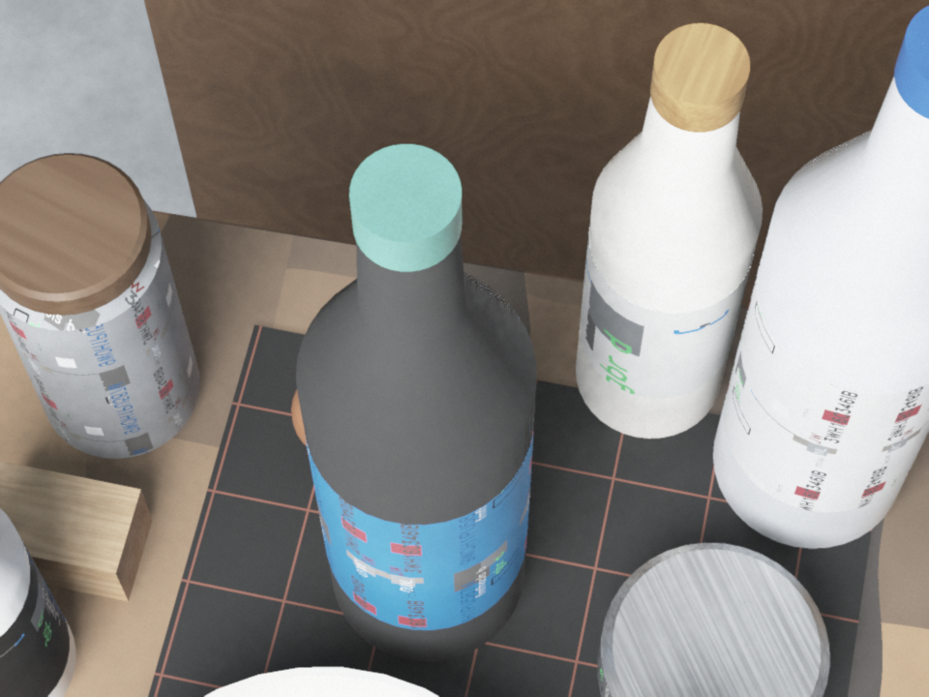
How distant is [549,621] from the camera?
839mm

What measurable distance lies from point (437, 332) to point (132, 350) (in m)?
0.200

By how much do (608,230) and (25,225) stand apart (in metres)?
0.203

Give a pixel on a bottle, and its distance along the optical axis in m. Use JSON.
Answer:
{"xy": [419, 422], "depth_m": 0.647}

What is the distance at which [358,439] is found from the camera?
0.658 meters

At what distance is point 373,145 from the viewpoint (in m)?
1.479

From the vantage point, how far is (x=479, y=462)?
665 millimetres

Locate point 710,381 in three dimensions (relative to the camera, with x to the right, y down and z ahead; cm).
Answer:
(9.6, 1.3, 84.2)

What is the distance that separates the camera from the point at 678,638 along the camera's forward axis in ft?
2.623

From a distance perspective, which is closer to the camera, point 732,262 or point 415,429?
point 415,429

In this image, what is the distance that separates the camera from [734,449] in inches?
32.28

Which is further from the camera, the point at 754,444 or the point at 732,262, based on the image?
the point at 754,444

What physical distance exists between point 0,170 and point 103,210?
1.137 m

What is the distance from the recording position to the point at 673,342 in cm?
79.0

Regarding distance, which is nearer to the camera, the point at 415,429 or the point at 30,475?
the point at 415,429

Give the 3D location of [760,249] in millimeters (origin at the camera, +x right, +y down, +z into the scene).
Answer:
(207, -69, 1510)

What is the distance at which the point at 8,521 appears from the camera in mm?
740

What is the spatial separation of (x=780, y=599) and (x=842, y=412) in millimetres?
103
